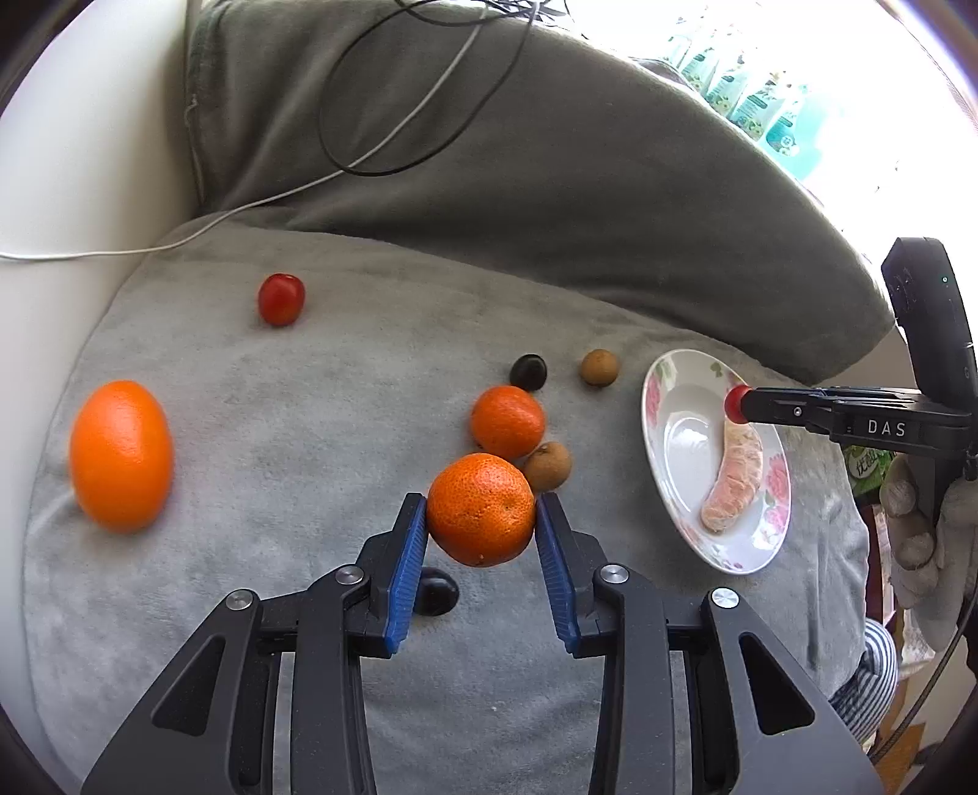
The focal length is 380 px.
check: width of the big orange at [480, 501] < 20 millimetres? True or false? False.
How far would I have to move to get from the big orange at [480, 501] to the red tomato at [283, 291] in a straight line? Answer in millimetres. 180
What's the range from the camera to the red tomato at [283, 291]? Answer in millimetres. 197
